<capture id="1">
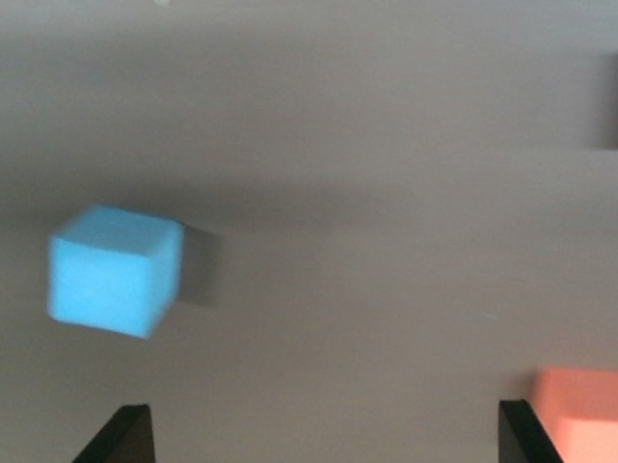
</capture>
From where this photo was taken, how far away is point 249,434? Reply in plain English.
About 492 millimeters from the camera.
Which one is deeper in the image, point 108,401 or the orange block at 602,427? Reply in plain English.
It would be point 108,401.
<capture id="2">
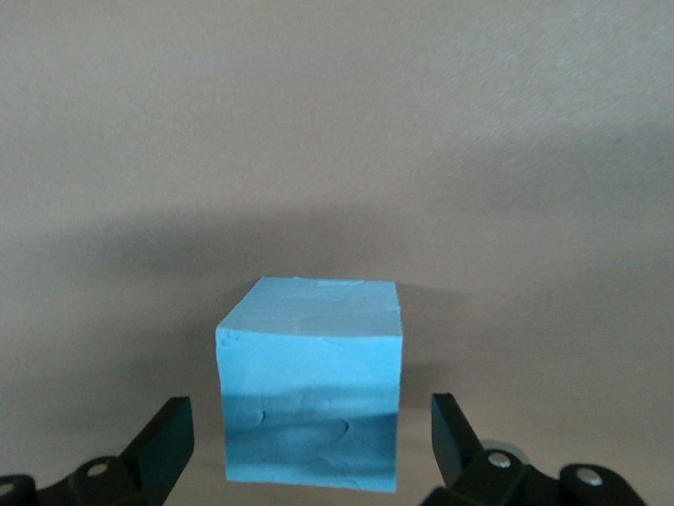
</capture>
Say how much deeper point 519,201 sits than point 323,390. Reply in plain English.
It's 39 millimeters farther away.
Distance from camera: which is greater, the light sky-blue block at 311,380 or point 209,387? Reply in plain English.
Point 209,387 is the farther one.
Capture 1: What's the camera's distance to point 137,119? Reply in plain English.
Close to 400 millimeters.
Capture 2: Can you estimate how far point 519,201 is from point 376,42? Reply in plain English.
Somewhere around 84 millimeters.
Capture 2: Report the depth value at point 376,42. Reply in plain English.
Maybe 155 millimeters.
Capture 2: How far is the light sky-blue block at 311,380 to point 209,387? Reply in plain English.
About 92 millimeters apart.
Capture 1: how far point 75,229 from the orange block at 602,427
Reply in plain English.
roughly 370 millimeters
